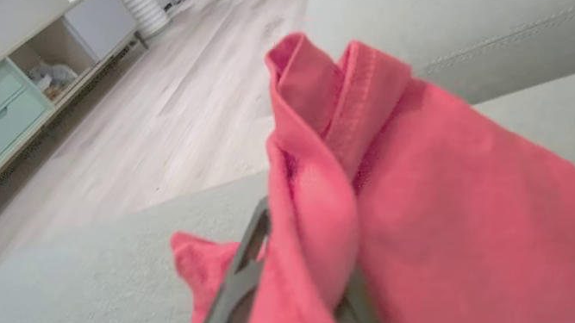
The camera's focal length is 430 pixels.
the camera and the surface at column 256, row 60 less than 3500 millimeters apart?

yes

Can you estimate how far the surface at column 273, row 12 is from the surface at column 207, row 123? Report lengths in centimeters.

87.7

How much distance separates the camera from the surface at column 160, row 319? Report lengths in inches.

10.4

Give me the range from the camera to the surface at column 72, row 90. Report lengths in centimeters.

234.0

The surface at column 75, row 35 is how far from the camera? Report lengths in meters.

2.442

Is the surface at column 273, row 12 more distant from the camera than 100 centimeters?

yes

